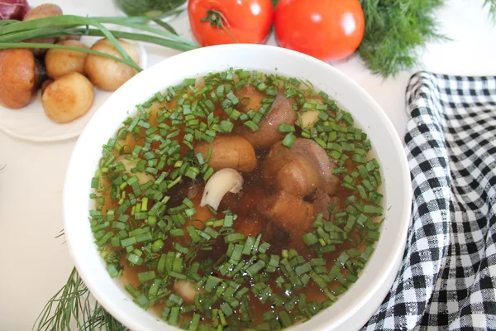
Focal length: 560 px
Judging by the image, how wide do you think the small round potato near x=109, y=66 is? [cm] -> around 3.5cm
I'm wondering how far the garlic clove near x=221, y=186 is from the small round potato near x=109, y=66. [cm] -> around 12.3cm
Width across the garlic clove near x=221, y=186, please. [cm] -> around 1.2cm
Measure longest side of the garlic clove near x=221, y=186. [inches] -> around 1.1in
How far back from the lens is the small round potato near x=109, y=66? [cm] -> around 36.6cm
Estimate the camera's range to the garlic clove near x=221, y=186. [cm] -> around 30.5cm
